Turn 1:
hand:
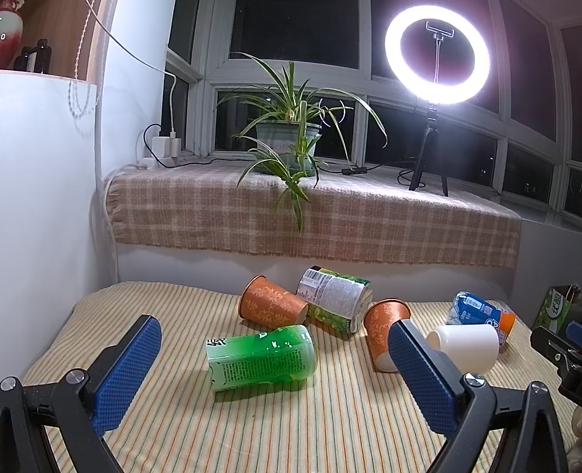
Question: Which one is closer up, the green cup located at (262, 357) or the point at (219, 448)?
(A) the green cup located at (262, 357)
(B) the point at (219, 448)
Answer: B

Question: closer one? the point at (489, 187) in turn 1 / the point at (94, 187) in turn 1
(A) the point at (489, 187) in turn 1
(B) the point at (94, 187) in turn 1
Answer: B

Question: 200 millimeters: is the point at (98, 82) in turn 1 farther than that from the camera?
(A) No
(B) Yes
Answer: B

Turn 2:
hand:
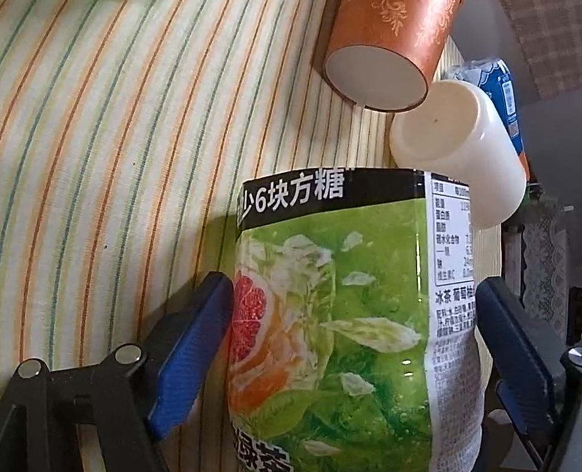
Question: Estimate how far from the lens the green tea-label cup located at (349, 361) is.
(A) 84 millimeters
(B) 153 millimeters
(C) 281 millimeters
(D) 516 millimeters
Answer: A

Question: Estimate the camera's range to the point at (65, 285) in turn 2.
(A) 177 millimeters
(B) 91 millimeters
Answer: B

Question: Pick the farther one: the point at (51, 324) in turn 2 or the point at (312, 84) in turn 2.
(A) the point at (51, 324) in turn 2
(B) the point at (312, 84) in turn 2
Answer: B

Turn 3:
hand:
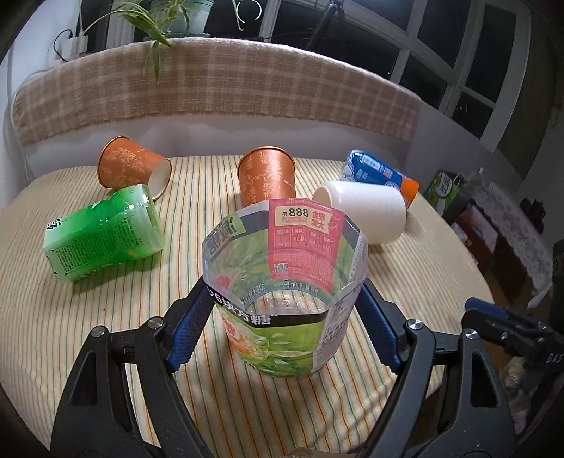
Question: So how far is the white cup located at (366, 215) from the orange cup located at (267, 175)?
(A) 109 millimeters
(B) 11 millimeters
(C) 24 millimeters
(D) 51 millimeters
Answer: A

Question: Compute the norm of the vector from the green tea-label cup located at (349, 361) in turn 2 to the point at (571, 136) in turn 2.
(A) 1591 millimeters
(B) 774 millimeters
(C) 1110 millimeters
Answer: B

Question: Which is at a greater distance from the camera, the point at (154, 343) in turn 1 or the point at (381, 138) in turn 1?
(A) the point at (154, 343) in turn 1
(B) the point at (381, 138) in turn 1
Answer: B

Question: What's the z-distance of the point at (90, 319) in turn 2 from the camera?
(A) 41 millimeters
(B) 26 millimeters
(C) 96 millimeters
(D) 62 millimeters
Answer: C

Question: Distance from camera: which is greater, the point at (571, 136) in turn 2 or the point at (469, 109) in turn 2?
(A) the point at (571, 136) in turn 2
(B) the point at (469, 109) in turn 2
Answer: A

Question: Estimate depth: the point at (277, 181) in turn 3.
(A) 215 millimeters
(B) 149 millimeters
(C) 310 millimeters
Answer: A

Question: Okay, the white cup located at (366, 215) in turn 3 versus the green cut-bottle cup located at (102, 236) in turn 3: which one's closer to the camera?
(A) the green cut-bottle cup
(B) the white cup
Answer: A

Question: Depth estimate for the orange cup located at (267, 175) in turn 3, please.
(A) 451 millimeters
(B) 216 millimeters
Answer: B

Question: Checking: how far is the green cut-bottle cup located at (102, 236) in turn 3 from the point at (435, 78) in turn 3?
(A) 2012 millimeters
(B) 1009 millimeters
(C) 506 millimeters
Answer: A

